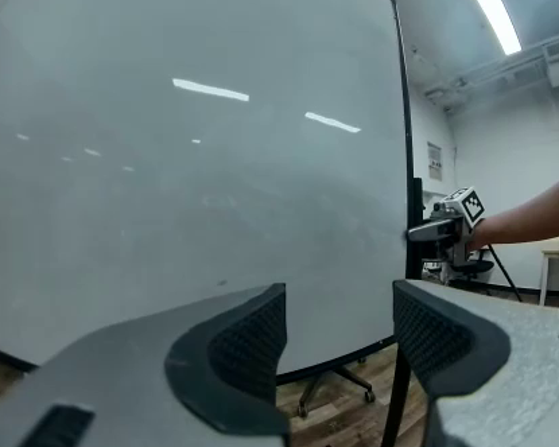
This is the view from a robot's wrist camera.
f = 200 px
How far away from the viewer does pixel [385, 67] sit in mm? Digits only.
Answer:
303
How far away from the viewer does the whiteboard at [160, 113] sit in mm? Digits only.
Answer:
217
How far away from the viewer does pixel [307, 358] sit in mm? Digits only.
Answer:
301
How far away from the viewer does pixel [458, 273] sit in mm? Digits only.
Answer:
2497
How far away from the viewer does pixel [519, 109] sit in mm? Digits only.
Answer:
1352
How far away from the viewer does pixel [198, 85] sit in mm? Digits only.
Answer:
235
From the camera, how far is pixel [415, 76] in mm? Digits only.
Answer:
1913
